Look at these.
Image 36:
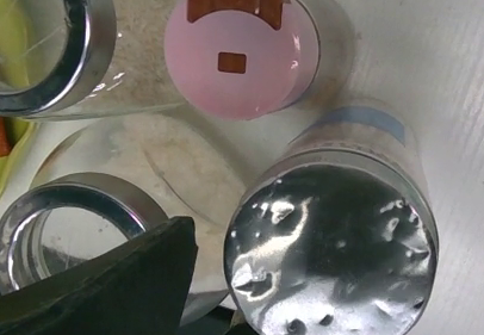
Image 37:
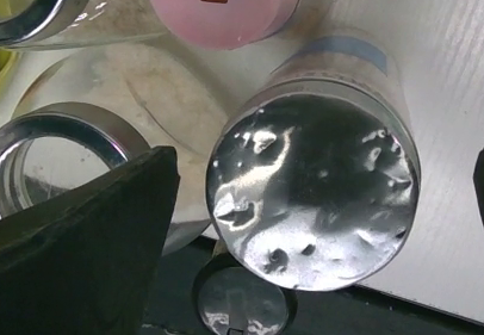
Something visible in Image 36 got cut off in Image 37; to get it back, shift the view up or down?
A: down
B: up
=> B: up
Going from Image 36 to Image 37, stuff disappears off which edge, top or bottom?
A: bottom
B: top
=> B: top
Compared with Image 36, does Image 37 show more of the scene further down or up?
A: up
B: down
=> B: down
